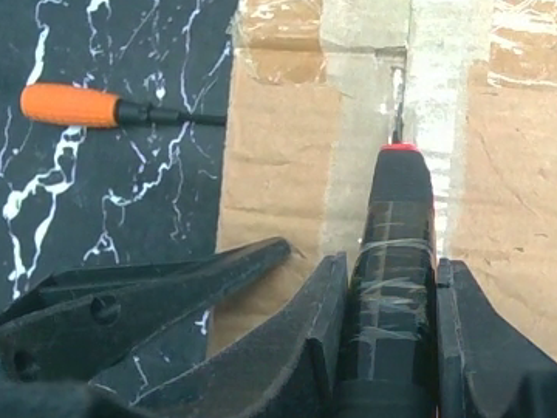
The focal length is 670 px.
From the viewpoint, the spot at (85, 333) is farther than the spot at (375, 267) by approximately 45 millimeters.
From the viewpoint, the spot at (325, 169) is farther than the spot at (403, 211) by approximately 89 millimeters.
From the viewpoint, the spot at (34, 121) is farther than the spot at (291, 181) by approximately 271 millimeters.
